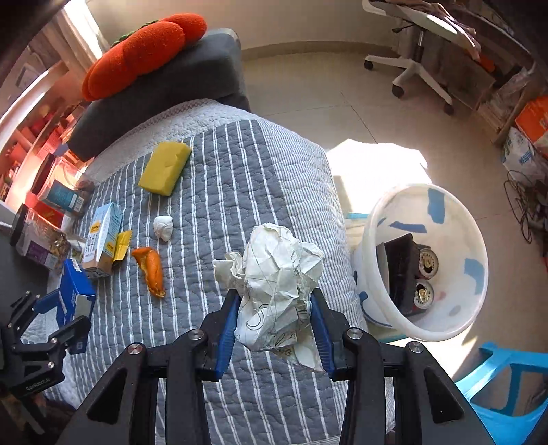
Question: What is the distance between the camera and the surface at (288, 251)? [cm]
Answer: 11

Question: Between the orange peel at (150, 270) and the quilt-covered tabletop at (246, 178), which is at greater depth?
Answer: quilt-covered tabletop

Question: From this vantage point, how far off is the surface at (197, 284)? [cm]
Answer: 25

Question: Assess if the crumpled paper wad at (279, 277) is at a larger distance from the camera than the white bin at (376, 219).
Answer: No

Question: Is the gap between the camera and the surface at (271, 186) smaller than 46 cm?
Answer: Yes

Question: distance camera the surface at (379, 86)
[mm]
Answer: 775

